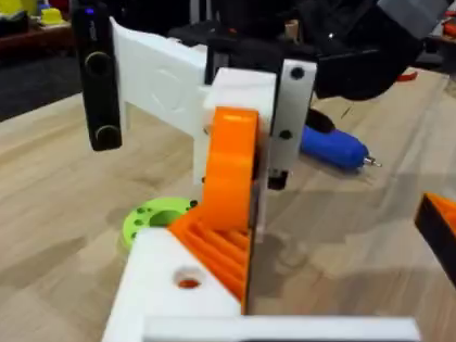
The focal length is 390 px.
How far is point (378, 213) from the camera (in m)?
0.457
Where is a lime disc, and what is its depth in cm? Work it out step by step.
Position in the image: (149, 215)
Edges: (121, 235), (181, 197)
Size in pixels = sqrt((181 - 121)^2 + (235 - 197)^2) = 71 px
Physical size ≈ 7.7 cm
Distance = focal length * physical size / size in pixels = 390 * 7.7 / 71 = 42.3 cm
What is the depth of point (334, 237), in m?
0.420
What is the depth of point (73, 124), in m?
0.610
